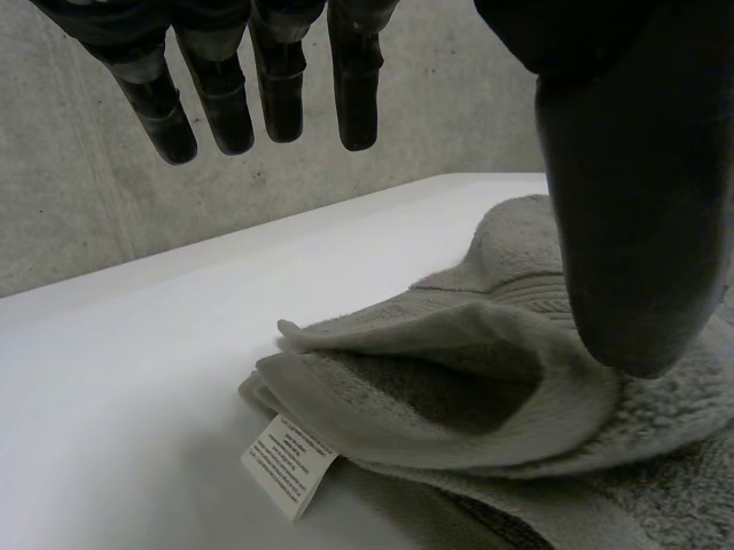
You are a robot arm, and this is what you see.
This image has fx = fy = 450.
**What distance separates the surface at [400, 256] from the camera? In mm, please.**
It's about 455 millimetres away.

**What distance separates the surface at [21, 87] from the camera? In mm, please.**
It's about 503 millimetres away.

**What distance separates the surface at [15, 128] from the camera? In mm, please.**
It's about 506 millimetres away.

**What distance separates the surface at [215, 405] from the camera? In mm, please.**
It's about 246 millimetres away.

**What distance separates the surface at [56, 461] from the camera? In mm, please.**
It's about 220 millimetres away.

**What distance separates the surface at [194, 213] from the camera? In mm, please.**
It's about 653 millimetres away.

